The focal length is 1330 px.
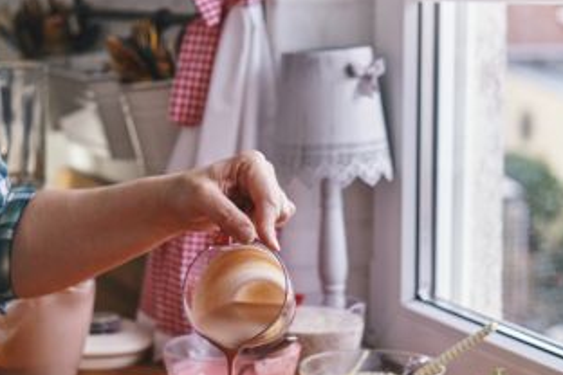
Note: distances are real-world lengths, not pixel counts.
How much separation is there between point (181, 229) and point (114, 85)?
1.05m

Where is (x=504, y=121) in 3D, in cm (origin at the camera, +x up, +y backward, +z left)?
(10, -206, -34)

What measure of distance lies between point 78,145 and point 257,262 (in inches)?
59.2

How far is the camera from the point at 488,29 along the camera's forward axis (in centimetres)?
198

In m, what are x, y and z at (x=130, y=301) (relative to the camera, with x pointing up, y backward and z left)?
(-0.21, -2.40, 0.27)

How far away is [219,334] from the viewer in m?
1.41

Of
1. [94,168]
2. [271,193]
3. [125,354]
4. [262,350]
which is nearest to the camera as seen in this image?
[271,193]

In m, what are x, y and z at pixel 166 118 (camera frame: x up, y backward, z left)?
(0.11, -2.11, 0.18)

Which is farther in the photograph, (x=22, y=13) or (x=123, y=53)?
(x=22, y=13)

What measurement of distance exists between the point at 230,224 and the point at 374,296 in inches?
24.4

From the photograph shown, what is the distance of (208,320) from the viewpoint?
1.42 metres

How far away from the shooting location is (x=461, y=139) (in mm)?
1925

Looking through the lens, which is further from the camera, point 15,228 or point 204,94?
point 204,94

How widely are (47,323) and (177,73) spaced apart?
0.46m

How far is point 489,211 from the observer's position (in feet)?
6.60

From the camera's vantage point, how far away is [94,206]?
1495 millimetres

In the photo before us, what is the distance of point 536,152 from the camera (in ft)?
59.9

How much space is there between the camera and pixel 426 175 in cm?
188

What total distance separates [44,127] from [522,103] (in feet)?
51.6

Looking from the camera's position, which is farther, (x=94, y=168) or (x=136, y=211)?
(x=94, y=168)

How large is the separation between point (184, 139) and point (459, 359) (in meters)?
0.55

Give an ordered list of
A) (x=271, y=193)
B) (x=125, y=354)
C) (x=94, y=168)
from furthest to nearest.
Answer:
(x=94, y=168) > (x=125, y=354) > (x=271, y=193)

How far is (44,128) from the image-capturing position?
7.90ft
